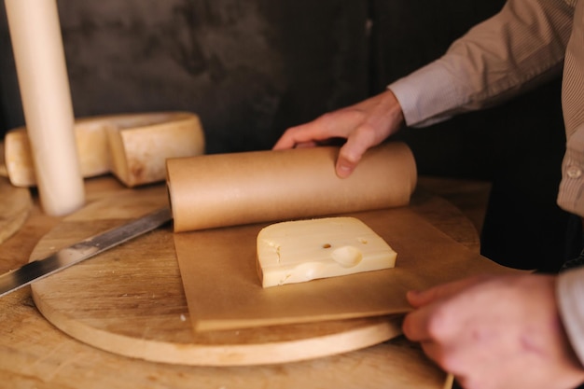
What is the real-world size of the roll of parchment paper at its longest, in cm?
26.9
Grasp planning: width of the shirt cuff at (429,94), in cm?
6.7
